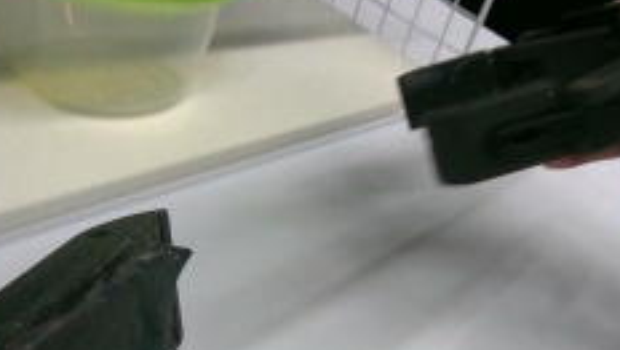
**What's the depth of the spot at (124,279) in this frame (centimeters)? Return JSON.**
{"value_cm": 7.4}

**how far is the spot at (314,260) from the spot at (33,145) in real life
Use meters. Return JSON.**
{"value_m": 0.117}

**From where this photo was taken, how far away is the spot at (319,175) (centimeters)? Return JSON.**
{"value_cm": 30.2}

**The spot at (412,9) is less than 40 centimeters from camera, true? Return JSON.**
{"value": false}

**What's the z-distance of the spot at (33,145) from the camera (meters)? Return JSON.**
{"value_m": 0.243}

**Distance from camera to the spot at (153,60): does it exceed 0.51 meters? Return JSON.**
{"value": false}

